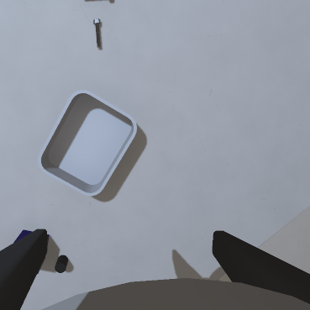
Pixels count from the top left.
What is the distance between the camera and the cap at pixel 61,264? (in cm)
41.2

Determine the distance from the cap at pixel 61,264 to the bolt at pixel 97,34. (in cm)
37.4

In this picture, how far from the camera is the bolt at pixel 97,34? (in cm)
37.5

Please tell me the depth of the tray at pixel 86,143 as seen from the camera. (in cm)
40.5

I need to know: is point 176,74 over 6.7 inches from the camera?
yes

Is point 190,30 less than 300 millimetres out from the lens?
no

